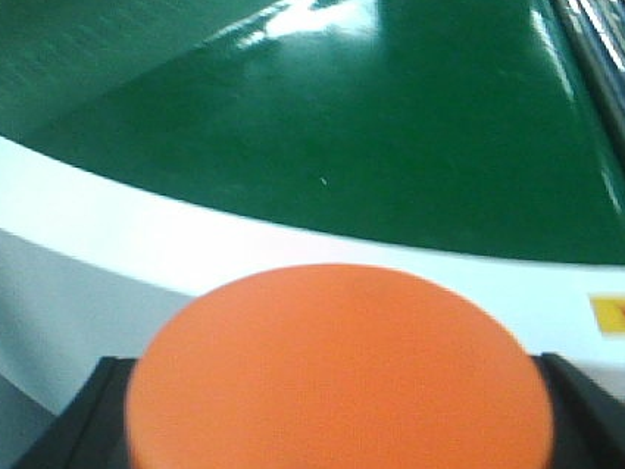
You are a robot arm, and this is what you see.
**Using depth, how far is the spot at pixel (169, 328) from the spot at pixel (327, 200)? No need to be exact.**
380 millimetres

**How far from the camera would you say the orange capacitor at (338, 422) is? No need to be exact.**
78 millimetres

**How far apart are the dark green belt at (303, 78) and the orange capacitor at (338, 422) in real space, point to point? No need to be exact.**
517 millimetres

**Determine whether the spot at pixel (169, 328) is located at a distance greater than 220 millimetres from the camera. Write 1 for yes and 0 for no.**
0

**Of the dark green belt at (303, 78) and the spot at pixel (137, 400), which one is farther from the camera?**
the dark green belt at (303, 78)

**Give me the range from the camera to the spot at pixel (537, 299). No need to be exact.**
342 millimetres

